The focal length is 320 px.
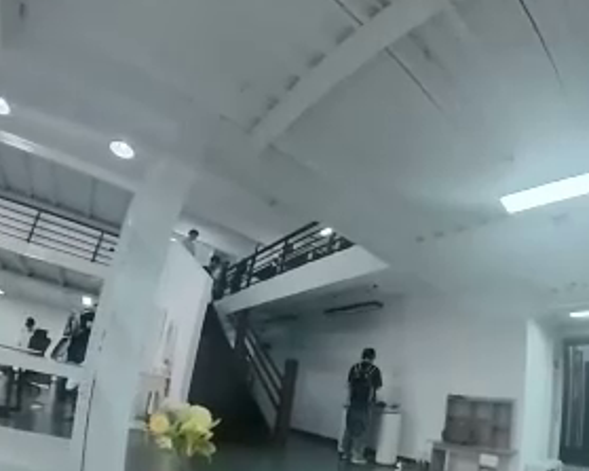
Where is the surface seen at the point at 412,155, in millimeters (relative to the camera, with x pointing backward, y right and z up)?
(-2398, 866, 643)

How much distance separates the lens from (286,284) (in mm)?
5264

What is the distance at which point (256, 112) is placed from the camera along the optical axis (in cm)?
243.4

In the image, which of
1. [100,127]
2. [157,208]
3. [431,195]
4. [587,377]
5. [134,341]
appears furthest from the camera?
[587,377]

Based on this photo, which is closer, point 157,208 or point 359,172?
point 157,208

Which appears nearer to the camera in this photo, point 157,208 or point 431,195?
point 157,208

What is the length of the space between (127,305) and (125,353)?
270 millimetres

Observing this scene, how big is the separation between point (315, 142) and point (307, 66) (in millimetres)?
650

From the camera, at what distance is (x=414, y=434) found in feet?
11.03

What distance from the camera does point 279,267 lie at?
6331 millimetres

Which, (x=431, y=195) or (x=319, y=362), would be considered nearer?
(x=431, y=195)

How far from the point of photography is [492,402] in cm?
283.0

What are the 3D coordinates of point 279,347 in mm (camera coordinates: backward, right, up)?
(-6410, -359, -2296)

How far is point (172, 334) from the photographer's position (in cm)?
438.6

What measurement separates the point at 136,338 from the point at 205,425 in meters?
1.23

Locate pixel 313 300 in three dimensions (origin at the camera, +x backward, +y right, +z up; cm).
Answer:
(-558.6, 32.1, -113.9)

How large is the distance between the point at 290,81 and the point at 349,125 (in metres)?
0.51

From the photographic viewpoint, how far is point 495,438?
8.457 feet

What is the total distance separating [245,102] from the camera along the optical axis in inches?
92.95

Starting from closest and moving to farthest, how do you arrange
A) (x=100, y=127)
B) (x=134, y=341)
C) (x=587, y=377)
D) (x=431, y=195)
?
(x=134, y=341) → (x=100, y=127) → (x=431, y=195) → (x=587, y=377)

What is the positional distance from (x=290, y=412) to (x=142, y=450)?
6.966ft

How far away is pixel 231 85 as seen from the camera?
88.85 inches

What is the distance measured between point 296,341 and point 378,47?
213.43 inches
